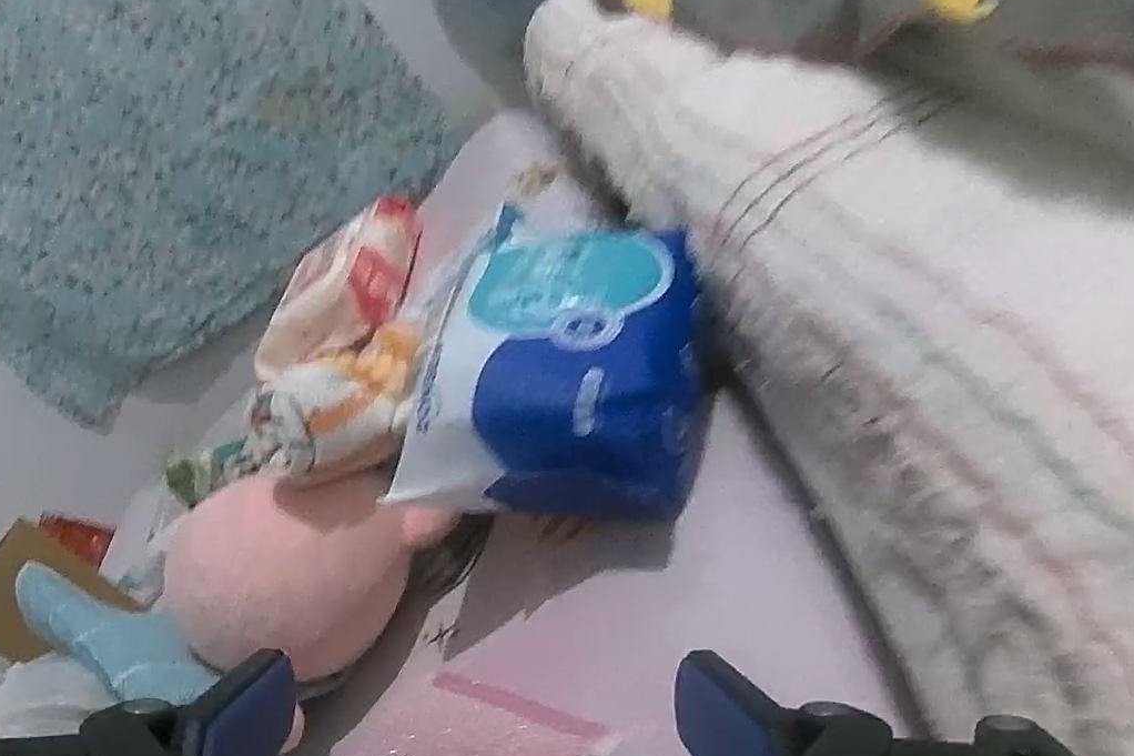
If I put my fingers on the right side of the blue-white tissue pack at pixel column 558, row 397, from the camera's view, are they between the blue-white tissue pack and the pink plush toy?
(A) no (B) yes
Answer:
A
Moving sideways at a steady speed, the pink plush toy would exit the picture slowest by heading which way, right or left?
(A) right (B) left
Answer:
A
